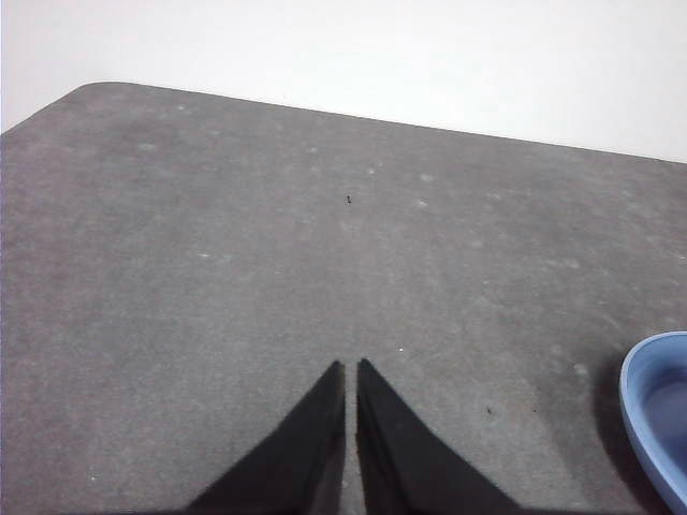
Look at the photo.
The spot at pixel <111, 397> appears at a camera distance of 25 cm.
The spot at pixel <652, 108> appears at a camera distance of 73 cm.
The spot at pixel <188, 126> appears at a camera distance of 57 cm.
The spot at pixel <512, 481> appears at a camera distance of 24 cm.
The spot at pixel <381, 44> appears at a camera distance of 66 cm.
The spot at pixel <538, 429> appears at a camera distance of 27 cm.
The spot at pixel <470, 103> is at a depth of 71 cm.
